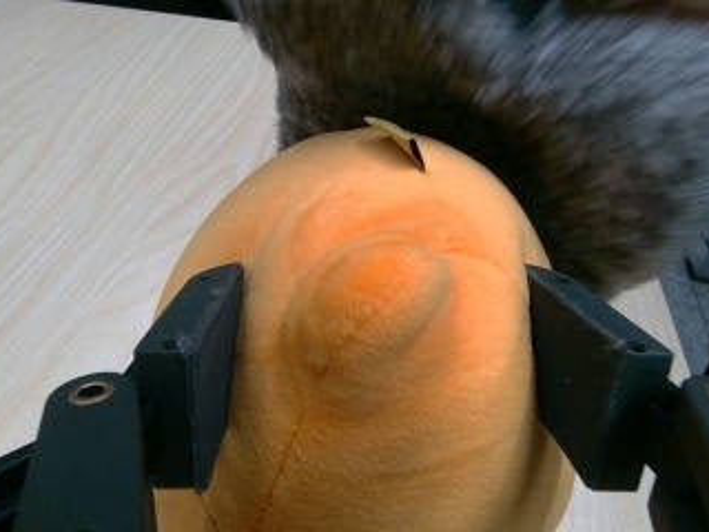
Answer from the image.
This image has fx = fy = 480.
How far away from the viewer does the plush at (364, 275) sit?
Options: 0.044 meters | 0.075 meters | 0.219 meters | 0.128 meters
0.075 meters
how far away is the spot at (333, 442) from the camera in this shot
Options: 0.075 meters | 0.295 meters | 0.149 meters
0.075 meters
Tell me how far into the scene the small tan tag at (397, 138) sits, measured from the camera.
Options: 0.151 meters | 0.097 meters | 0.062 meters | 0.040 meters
0.097 meters
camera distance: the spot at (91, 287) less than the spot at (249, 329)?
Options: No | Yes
No
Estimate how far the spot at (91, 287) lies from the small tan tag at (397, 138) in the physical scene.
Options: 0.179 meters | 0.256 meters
0.179 meters
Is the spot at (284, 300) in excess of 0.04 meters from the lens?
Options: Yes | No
Yes
